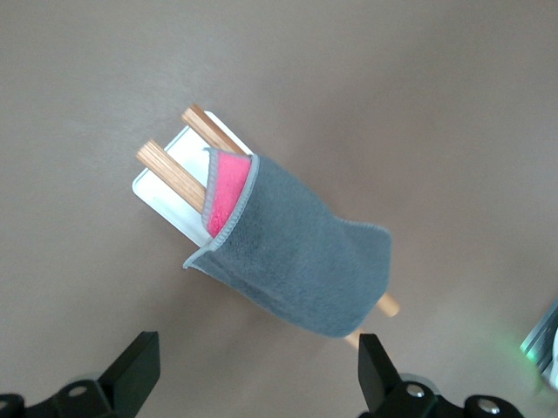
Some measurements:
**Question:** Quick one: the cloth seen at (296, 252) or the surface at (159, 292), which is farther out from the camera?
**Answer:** The surface at (159, 292).

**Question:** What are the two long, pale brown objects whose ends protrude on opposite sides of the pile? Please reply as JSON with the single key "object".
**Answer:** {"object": "wooden sticks"}

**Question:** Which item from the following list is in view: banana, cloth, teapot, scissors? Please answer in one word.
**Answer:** Cloth

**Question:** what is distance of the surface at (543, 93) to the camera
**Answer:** 18.4 inches.

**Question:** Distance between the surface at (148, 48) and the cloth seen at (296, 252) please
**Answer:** 9.5 inches.

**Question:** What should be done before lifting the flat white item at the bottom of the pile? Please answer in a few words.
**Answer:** Remove the items on top first.

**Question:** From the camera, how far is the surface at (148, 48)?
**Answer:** 12.4 inches.

